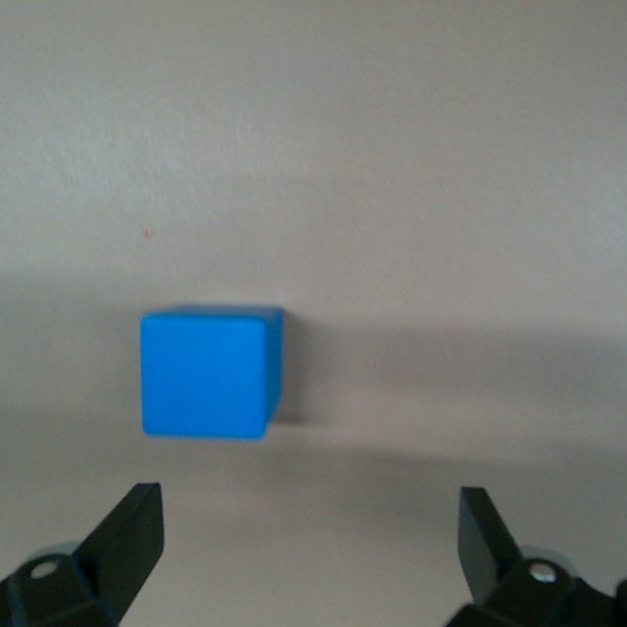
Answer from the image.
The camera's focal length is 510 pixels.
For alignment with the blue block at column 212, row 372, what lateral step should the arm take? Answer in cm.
4.3 cm left

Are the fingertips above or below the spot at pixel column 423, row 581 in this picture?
above

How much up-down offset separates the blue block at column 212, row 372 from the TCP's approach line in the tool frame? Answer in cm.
3.2 cm up

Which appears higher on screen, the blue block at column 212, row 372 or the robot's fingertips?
the blue block at column 212, row 372

